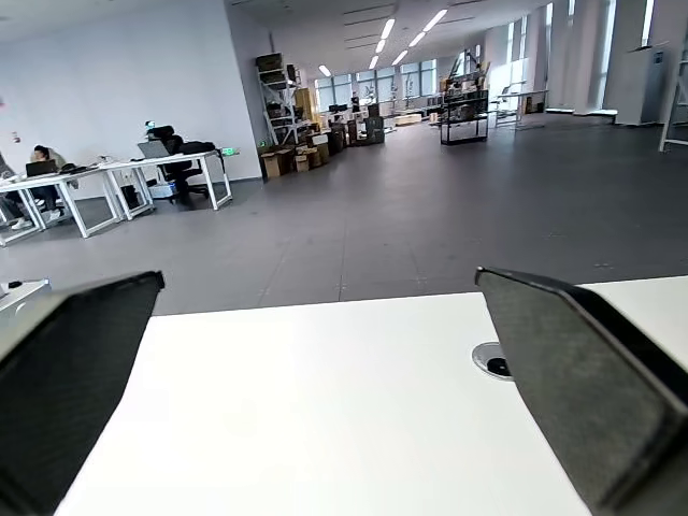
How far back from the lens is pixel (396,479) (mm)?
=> 270 mm
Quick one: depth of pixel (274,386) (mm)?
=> 393 mm
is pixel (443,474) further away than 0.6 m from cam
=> No
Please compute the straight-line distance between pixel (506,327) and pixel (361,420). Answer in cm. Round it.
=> 28 cm
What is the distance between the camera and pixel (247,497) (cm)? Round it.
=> 28 cm
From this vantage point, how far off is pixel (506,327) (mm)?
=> 83 mm
